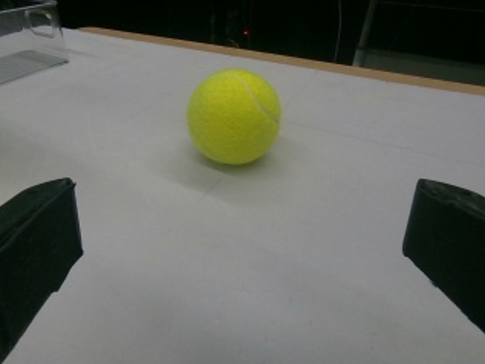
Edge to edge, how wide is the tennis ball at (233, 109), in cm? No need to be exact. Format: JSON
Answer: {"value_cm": 6}
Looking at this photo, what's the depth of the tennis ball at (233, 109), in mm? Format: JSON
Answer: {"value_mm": 205}
